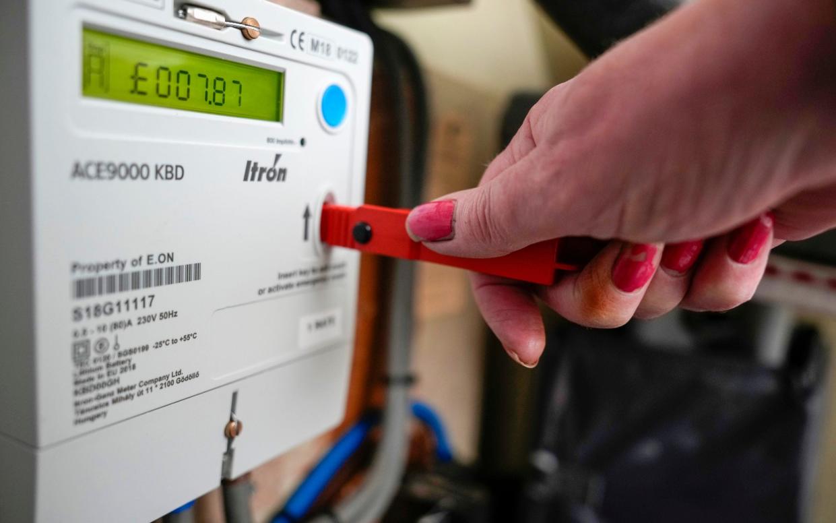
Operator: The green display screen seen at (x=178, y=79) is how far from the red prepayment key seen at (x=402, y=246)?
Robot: Straight line: 71 mm.
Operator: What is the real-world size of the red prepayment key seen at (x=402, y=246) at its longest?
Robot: About 73 mm, I think.
